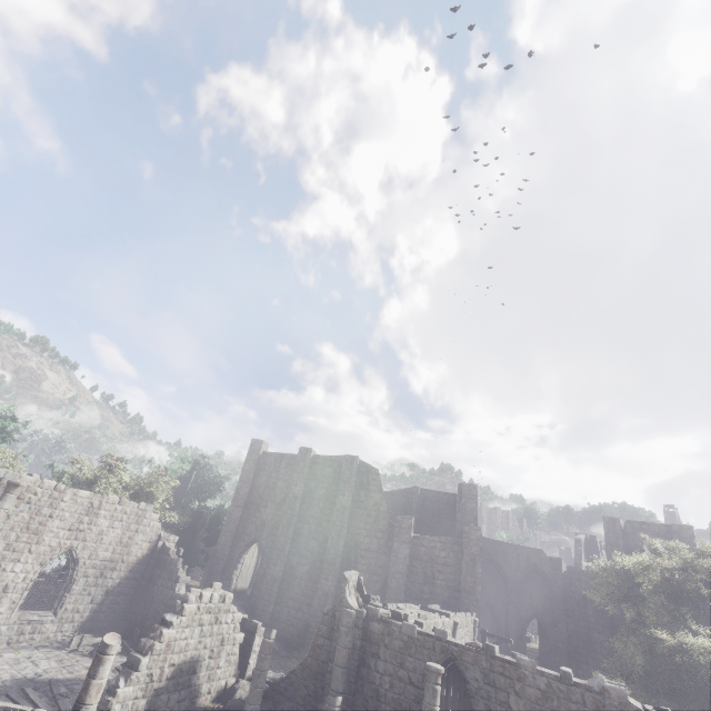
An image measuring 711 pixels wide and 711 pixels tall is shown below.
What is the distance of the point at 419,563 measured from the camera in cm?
2598

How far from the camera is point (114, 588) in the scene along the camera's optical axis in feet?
68.8

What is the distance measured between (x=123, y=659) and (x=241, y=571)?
36.7 feet

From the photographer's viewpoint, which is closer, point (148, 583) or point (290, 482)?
point (148, 583)

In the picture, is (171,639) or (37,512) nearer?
(171,639)

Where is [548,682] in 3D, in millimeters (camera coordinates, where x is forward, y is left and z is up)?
(12180, -6604, -11209)

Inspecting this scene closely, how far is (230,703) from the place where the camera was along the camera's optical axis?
48.4 feet

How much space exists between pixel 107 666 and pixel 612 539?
120 ft

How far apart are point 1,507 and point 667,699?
102ft

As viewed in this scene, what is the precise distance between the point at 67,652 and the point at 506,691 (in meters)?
19.9

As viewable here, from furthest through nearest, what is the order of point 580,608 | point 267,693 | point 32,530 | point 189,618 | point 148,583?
1. point 580,608
2. point 148,583
3. point 32,530
4. point 267,693
5. point 189,618

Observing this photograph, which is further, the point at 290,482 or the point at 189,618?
the point at 290,482

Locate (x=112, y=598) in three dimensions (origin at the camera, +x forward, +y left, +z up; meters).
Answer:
(20.81, 14.21, -14.21)

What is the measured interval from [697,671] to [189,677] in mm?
21426

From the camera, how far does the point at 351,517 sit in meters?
28.6

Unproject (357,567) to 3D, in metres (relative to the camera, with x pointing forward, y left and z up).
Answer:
(26.69, -0.13, -15.89)

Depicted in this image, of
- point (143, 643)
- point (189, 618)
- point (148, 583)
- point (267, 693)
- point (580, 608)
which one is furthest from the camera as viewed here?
point (580, 608)

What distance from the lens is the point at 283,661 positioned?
877 inches

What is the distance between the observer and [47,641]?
1792 cm

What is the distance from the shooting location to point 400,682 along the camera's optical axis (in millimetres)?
13945

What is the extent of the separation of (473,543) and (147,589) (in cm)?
2170

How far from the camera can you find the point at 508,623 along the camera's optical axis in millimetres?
30781

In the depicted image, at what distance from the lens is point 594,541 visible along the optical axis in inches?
1555
